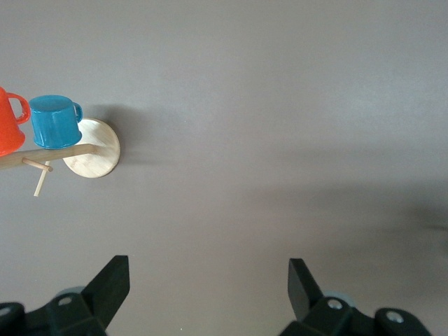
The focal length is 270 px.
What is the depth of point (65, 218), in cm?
62.3
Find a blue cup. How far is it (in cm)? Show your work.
Pixel: (57, 115)
Edge pixels: (54, 95), (60, 147)
Span in the image = √((60 - 54)² + (147 - 95)²) = 52 px
Actual span ≈ 8.8 cm
Depth = focal length · actual span / span in the image = 270 · 8.8 / 52 = 45.7 cm
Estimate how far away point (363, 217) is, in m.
0.59
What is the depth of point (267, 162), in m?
0.58
